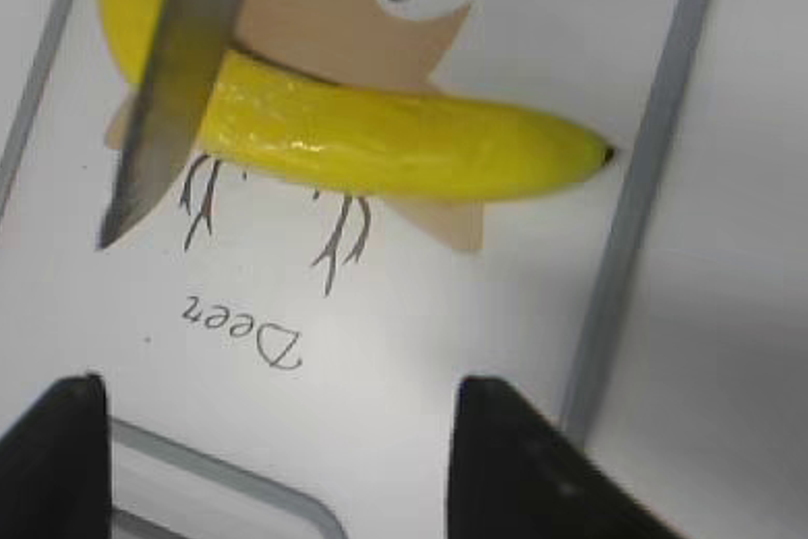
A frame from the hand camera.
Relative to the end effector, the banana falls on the right.
